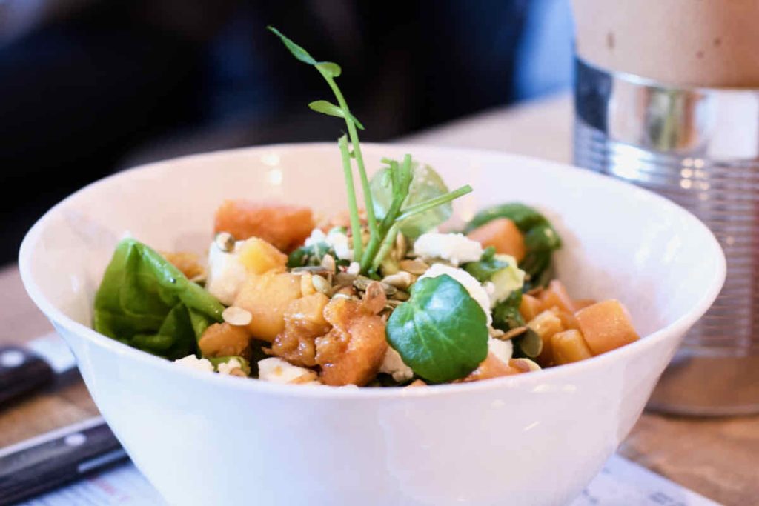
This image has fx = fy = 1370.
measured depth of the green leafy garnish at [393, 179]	0.36 m.
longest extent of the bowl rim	0.16 m.
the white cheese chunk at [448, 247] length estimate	0.02 m.
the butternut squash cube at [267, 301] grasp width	0.02 m.
